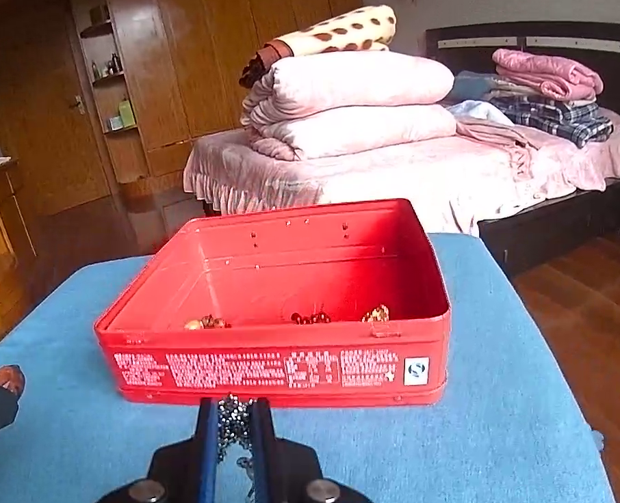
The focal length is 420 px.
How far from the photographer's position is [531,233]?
135.0 centimetres

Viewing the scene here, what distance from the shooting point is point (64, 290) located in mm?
512

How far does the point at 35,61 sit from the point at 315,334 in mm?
4141

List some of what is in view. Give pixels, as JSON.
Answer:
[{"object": "dark chain", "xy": [235, 422]}]

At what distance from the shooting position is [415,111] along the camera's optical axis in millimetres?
1349

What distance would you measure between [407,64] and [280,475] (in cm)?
142.4

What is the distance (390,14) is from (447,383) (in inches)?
53.70

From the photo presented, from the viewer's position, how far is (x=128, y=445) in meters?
0.25

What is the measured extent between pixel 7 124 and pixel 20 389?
4148 millimetres

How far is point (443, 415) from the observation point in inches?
9.94

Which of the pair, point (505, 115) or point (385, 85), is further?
point (505, 115)

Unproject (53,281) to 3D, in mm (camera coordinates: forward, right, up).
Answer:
(1999, -1398, -135)

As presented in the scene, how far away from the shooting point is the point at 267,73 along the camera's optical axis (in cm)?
119.1

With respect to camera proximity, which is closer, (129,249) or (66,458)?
(66,458)

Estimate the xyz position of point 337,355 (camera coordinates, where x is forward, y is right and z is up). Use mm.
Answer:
(252, 18, -63)

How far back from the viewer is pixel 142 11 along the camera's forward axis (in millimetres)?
2878

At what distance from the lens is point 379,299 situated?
396 mm

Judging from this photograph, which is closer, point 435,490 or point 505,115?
point 435,490
